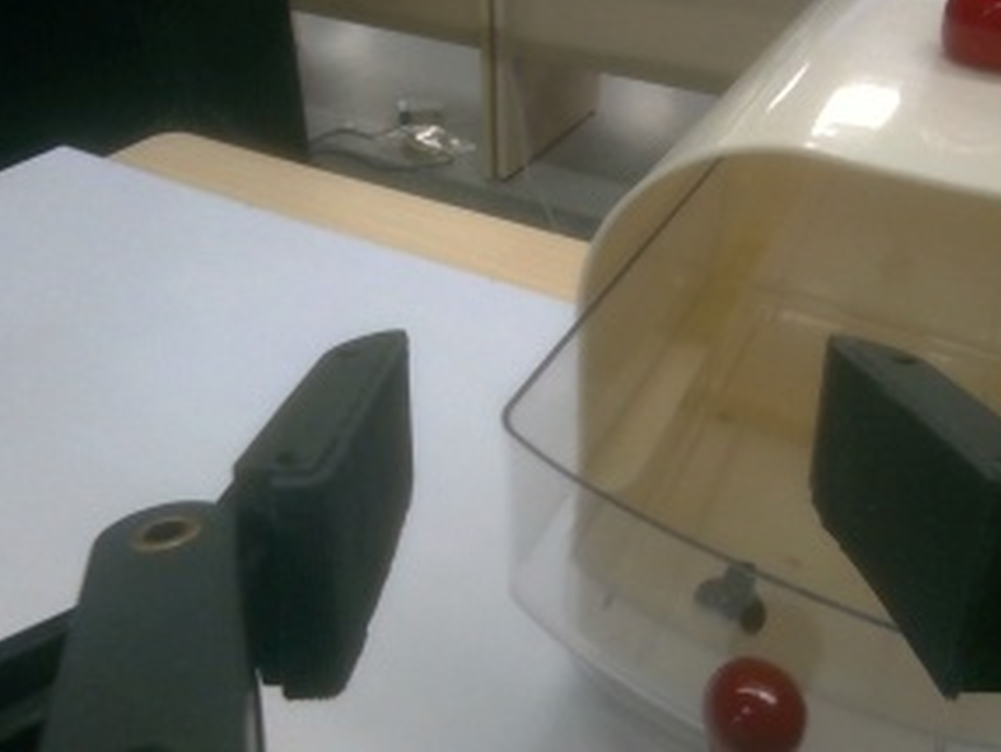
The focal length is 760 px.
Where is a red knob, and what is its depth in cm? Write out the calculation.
Location: (754, 704)
Opposite edges: (705, 704), (803, 704)
Span in the image = 803 - 705 = 98 px
Actual span ≈ 1.6 cm
Depth = focal length · actual span / span in the image = 760 · 1.6 / 98 = 12.4 cm
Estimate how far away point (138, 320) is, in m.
0.436
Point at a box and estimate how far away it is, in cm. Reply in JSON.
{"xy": [925, 264], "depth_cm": 27.3}
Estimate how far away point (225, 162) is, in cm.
61.2
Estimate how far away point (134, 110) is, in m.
1.120
